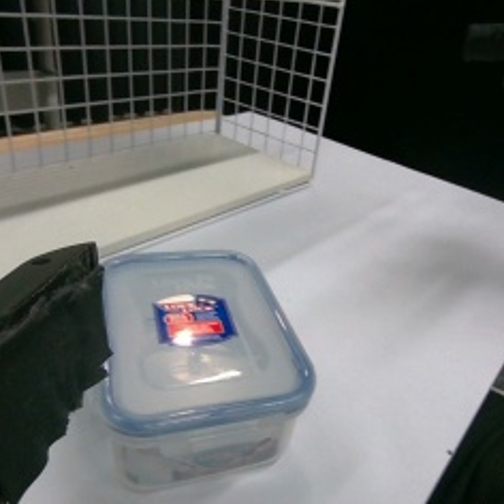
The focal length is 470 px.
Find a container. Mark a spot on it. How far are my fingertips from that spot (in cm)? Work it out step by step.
Where the fingertips would meet: pixel (319, 278), depth ≈ 11.4 cm
Container: pixel (195, 353), depth ≈ 20.7 cm
Forward = object depth - fingertip depth = 20.7 - 11.4 = 9.3 cm
Right of the fingertips ≈ -4.7 cm
Down from the fingertips ≈ 3.9 cm
Distance = sqrt(forward^2 + right^2 + down^2) = sqrt(9.3^2 + (-4.7)^2 + 3.9^2) = 11.1 cm
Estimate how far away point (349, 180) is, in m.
0.563
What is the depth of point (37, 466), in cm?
7.0
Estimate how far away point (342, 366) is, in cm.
28.6
